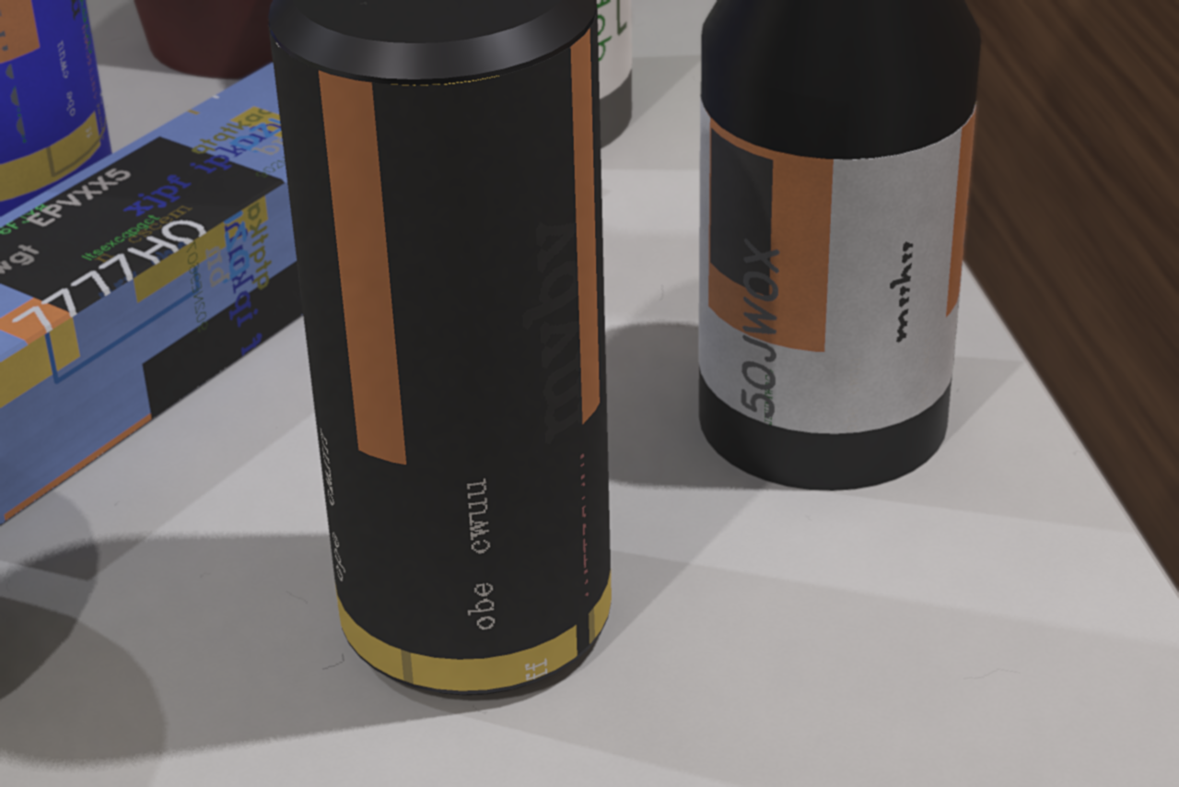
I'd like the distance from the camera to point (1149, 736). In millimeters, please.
about 391 millimetres

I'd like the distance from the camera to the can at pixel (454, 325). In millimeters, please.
about 352 millimetres

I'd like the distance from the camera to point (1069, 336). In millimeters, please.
about 968 millimetres

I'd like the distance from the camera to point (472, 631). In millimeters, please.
about 390 millimetres

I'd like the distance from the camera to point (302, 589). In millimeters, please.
about 431 millimetres

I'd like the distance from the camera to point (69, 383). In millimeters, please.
about 453 millimetres

